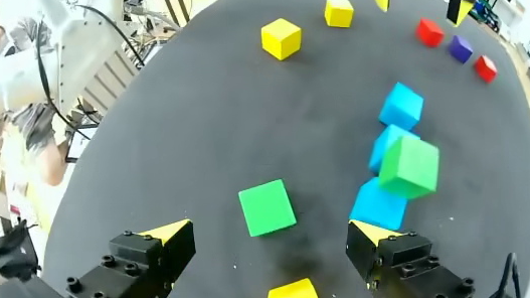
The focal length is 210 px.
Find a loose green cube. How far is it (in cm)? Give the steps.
Location: (268, 207)
Opposite edges: (243, 216), (289, 201)
Span in the image = sqrt((289 - 243)**2 + (216 - 201)**2) = 48 px
Actual span ~ 3.0 cm
Distance = focal length * actual span / span in the image = 210 * 3.0 / 48 = 13.1 cm
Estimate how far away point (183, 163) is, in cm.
17.3
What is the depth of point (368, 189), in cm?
14.0
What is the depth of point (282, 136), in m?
0.18
